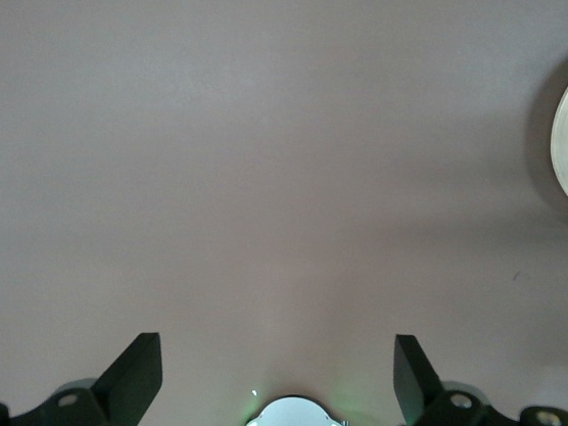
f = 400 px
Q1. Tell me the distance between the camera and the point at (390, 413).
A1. 737 mm

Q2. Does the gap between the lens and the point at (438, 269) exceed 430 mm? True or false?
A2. True

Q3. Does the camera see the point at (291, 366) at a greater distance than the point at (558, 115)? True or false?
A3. True

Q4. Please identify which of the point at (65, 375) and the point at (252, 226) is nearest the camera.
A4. The point at (252, 226)

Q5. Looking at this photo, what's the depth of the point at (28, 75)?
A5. 653 mm

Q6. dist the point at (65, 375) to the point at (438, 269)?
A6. 729 mm

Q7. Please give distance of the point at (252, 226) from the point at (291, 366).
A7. 275 mm

